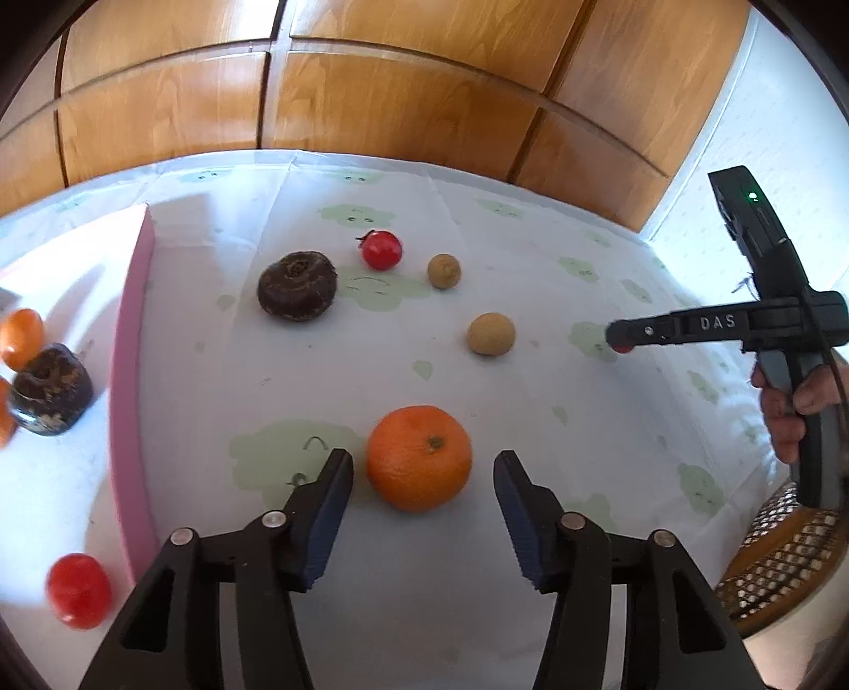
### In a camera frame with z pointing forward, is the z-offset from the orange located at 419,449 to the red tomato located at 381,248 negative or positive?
positive

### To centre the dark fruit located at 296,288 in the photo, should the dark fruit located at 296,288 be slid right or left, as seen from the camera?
right

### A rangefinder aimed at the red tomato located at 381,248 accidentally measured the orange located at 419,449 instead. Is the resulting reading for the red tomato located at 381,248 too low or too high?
too low

